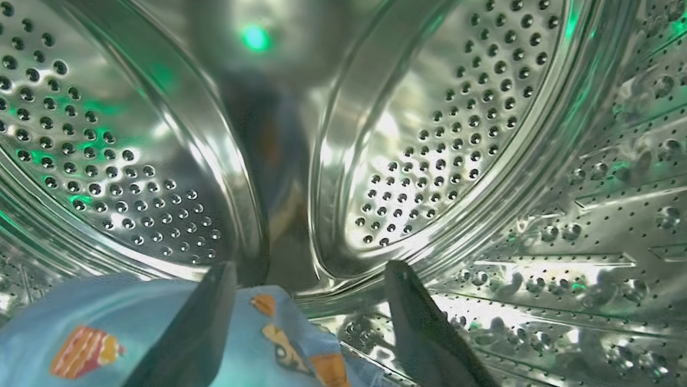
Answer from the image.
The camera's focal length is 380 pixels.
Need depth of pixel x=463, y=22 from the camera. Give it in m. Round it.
About 0.29 m.
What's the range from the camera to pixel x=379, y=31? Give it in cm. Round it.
Depth: 28 cm.
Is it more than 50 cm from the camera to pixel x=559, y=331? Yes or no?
No
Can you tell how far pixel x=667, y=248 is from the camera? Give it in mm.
Looks like 231 mm.
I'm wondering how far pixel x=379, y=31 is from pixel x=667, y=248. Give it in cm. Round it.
Estimated: 23 cm.
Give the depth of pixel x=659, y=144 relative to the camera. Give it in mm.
253 mm.
